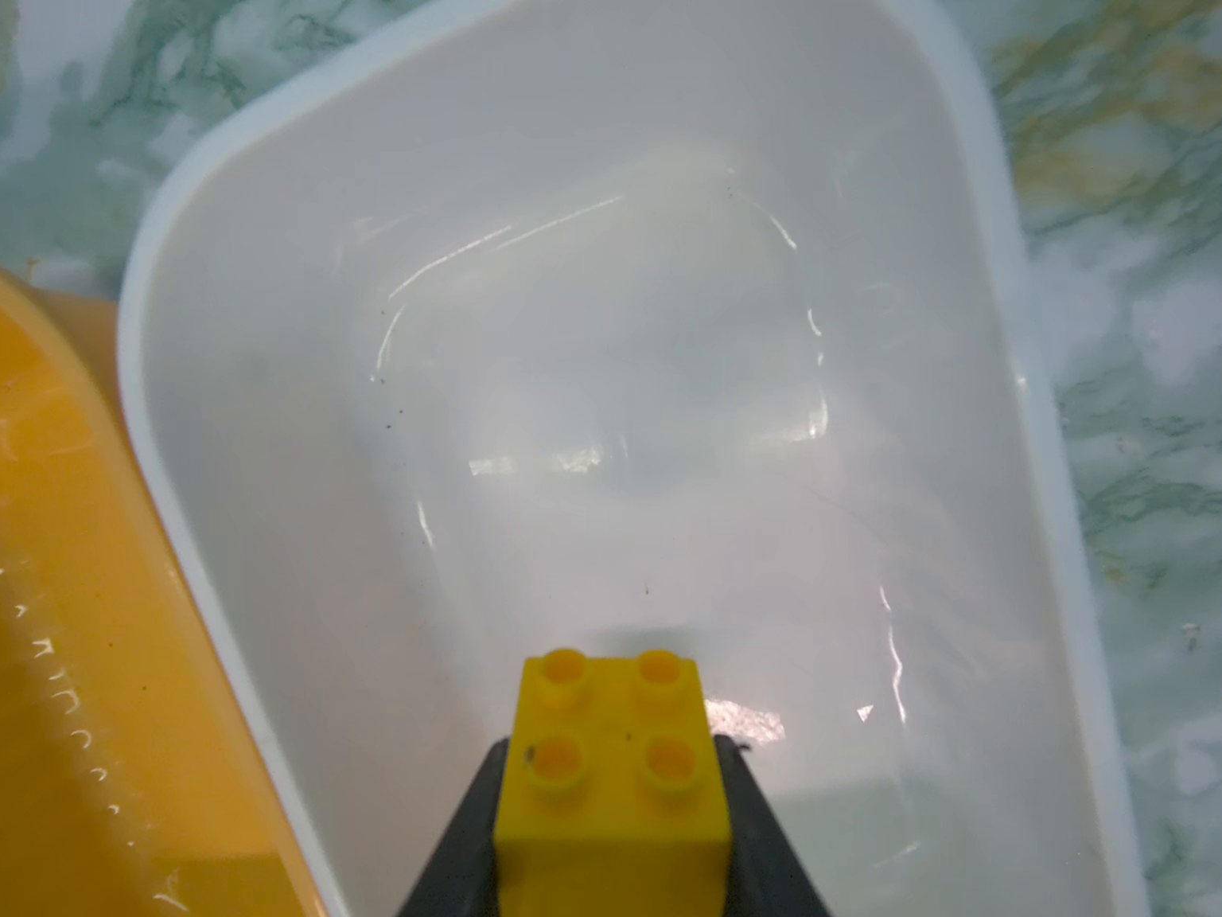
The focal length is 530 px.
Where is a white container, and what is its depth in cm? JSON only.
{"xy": [577, 346], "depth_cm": 15.4}
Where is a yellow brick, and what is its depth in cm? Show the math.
Location: (614, 840)
Endpoints: (500, 802), (725, 802)
Span in pixels = 725 - 500 = 225 px
Real span ~ 3.1 cm
Depth = focal length * real span / span in pixels = 530 * 3.1 / 225 = 7.3 cm
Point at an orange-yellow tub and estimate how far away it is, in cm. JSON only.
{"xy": [36, 801], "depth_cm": 19.5}
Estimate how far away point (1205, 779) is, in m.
0.153
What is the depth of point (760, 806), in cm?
7.5
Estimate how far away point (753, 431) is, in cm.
15.1
